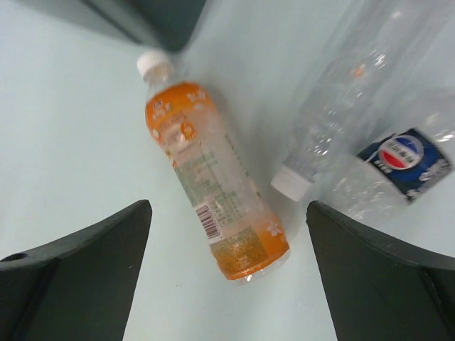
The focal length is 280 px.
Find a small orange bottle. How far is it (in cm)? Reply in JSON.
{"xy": [245, 234], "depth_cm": 21.4}
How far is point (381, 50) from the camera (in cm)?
20.4
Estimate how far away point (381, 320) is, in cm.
7.6
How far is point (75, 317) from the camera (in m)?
0.078
